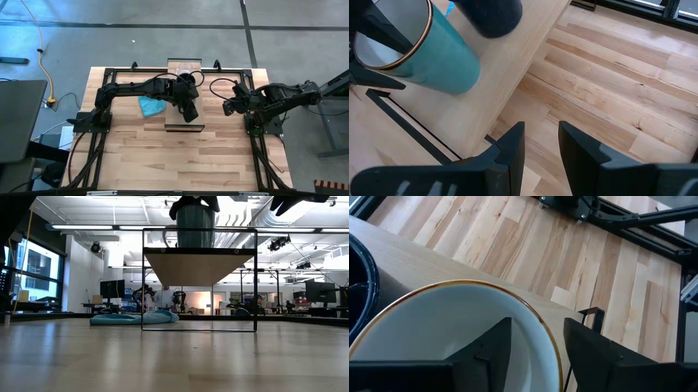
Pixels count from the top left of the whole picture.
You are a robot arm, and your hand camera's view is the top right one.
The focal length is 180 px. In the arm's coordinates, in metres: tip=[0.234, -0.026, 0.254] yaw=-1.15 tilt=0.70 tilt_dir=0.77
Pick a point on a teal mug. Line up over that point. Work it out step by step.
Teal mug: pixel (445, 63)
Going straight down, the gripper lands at: (570, 144)
Gap right in the image ≈ -0.122 m
Gap up in the image ≈ 0.083 m
Image right, in the arm's axes = (cos(yaw), sin(yaw)) = (cos(-1.15), sin(-1.15)) = (0.408, -0.913)
Image up, in the arm's axes = (-sin(yaw), cos(yaw)) = (0.913, 0.408)
Move = gap right · image right + gap up · image up = -0.122 · (0.408, -0.913) + 0.083 · (0.913, 0.408) = (0.026, 0.145) m
Goal = tip + move = (0.234, -0.026) + (0.026, 0.145) = (0.260, 0.119) m
Length of the move = √(0.026² + 0.145²) = 0.147 m
Lined up before the move (within 0.02 m)? 0.147 ≥ 0.02, so no
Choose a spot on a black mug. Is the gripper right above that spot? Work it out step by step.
Black mug: pixel (493, 16)
Going straight down, the gripper lands at: (570, 144)
Gap right in the image ≈ -0.079 m
Gap up in the image ≈ 0.162 m
Image right, in the arm's axes = (cos(yaw), sin(yaw)) = (cos(-1.15), sin(-1.15)) = (0.408, -0.913)
Image up, in the arm's axes = (-sin(yaw), cos(yaw)) = (0.913, 0.408)
Move = gap right · image right + gap up · image up = -0.079 · (0.408, -0.913) + 0.162 · (0.913, 0.408) = (0.116, 0.138) m
Goal = tip + move = (0.234, -0.026) + (0.116, 0.138) = (0.350, 0.112) m
Length of the move = √(0.116² + 0.138²) = 0.180 m
Lined up (within 0.02 m)? 0.180 ≥ 0.02, so no
